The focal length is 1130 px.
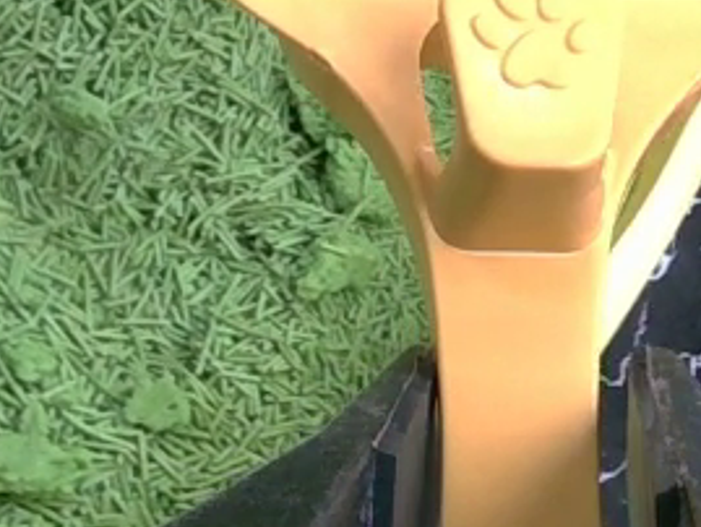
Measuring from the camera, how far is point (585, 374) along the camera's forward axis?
0.12 m

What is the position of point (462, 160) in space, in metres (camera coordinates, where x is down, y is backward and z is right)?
(-0.011, -0.119, 0.012)

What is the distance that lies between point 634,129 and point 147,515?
215 mm

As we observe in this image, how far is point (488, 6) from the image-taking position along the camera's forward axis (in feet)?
0.39

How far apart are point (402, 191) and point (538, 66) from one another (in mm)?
27

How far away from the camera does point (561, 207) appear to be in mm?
120

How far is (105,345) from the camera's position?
33.0 cm

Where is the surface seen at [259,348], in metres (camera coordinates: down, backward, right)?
(0.025, -0.345, -0.025)

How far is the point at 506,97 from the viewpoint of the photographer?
0.12 metres

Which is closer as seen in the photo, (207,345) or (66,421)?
(66,421)

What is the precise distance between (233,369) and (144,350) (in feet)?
0.08

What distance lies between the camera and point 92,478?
0.31 meters

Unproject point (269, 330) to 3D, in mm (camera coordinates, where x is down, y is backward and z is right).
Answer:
(19, -348, -22)

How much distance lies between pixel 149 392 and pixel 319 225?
0.246ft

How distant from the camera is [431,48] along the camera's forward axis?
13.9 cm

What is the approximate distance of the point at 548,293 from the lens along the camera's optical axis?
12.8 centimetres

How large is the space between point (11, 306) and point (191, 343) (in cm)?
4.8

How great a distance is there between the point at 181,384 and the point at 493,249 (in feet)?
0.70

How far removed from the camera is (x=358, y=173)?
0.36 m
